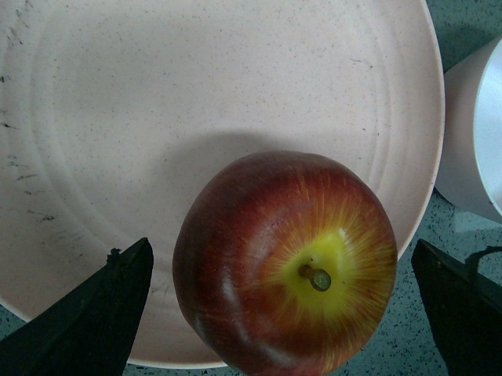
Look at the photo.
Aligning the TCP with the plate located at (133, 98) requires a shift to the left.
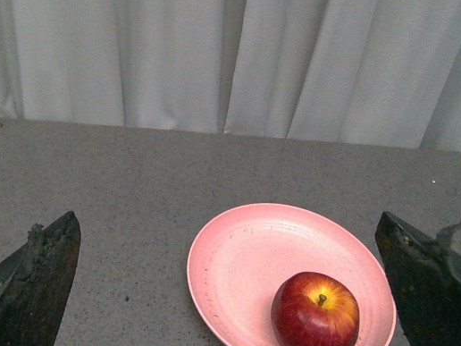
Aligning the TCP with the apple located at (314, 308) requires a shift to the right.
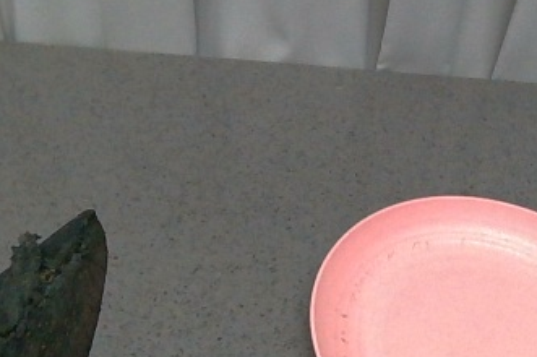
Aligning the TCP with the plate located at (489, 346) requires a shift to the right.
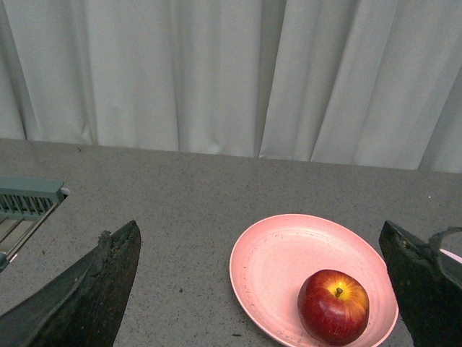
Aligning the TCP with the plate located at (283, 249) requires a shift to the right.
